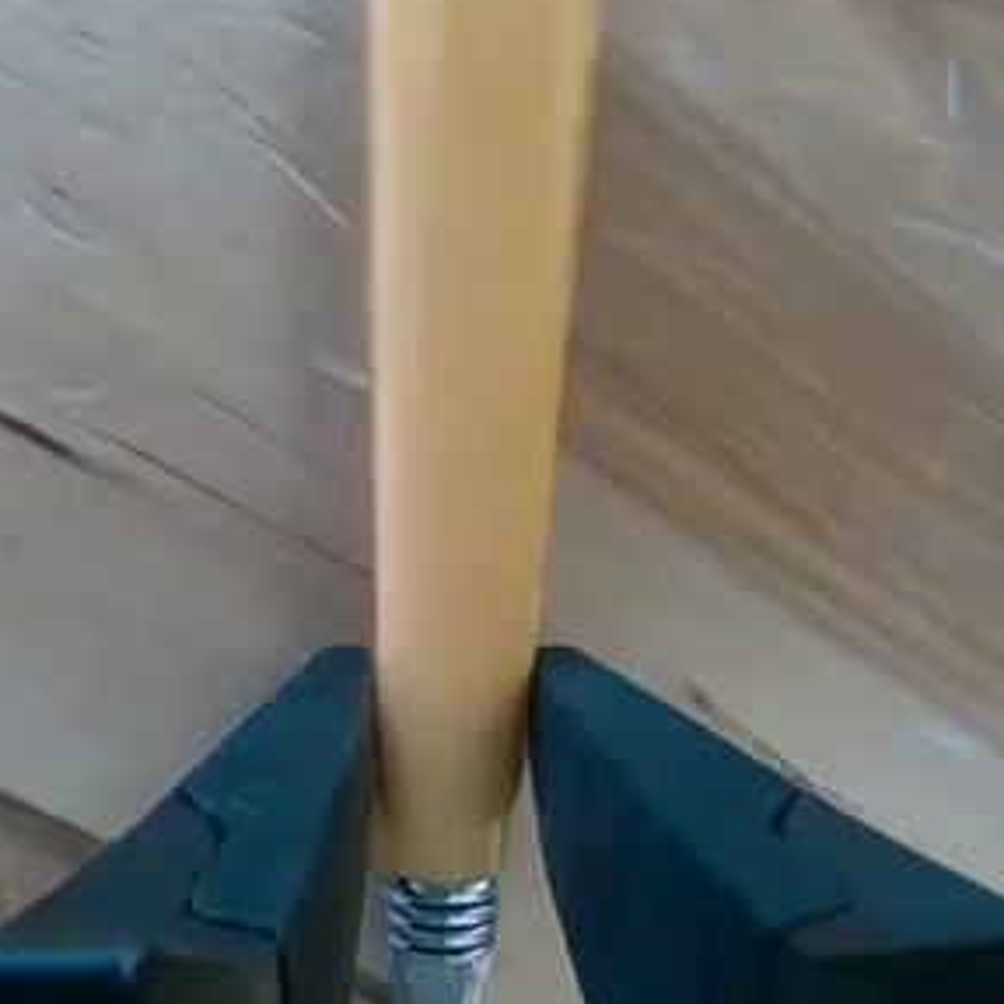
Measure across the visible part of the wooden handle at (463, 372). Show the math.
True size: about 1.4 cm
Endpoints: (376, 372), (561, 372)
Size in the image = 561 - 376 = 185 px
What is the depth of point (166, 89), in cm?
8.5
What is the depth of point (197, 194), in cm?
8.7
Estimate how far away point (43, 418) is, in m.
0.090
